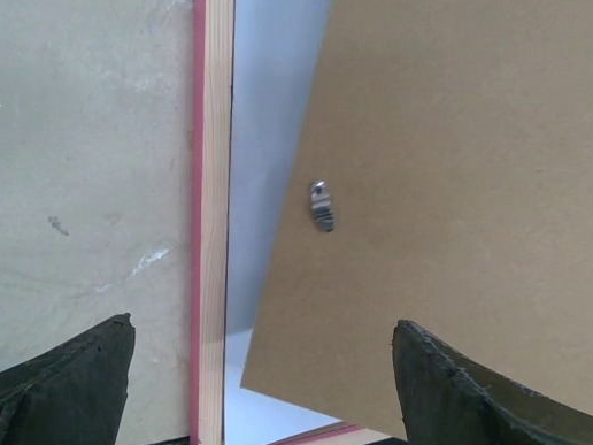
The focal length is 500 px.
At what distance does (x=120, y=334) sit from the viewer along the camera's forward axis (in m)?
0.129

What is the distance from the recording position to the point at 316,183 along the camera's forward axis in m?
0.213

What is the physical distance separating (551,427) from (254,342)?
0.580 ft

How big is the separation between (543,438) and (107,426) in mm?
99

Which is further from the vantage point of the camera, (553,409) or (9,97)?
(9,97)

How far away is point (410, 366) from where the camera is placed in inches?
4.89

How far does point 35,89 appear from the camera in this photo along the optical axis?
0.751ft

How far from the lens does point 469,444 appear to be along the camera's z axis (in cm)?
8.5

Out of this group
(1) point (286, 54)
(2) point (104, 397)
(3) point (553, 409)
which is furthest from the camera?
(1) point (286, 54)

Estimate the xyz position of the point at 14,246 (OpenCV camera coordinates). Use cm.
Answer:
(-13.9, 1.2, 23.9)

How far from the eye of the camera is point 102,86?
241 millimetres

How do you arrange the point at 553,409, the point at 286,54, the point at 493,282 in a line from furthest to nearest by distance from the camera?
the point at 286,54, the point at 493,282, the point at 553,409

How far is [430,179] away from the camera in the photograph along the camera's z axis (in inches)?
8.16

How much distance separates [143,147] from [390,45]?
0.133 meters

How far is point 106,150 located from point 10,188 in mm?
48

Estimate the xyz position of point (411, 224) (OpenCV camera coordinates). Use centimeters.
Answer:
(4.9, 0.1, 21.3)

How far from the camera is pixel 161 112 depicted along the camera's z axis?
0.839ft

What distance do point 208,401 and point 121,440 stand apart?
0.056 m

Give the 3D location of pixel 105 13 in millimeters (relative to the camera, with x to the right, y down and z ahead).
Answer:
(-90, -98, 235)

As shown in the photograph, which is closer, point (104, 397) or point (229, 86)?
point (104, 397)

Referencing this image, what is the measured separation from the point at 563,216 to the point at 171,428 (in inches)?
9.73

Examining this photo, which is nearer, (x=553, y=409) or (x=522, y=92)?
(x=553, y=409)

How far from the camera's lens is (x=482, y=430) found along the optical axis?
0.080 metres
